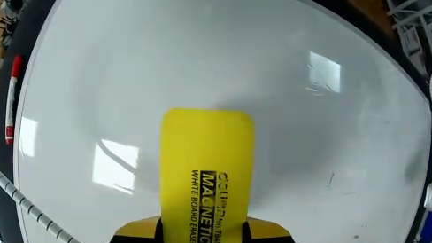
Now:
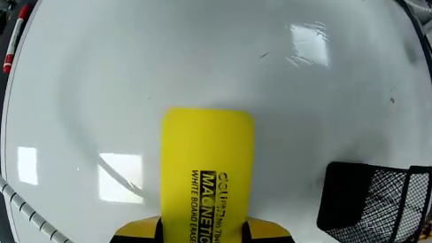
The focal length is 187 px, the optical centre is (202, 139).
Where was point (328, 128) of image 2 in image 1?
out of view
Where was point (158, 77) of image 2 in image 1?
hidden
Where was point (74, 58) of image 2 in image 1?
[76, 186]
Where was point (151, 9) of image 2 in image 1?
[144, 161]
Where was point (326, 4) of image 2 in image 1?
[336, 153]
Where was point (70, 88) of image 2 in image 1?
[78, 210]
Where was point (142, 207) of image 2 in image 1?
out of view
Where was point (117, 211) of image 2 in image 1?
out of view
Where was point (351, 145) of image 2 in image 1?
out of view
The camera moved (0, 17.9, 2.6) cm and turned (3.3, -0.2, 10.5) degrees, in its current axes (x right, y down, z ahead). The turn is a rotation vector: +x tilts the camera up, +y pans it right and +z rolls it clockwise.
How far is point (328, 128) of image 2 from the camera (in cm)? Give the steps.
Match in image 1: out of view, so can't triangulate
Estimated depth ≈ 15.5 cm
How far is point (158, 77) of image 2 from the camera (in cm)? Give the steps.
Match in image 1: hidden, so can't triangulate
Estimated depth ≈ 15.3 cm
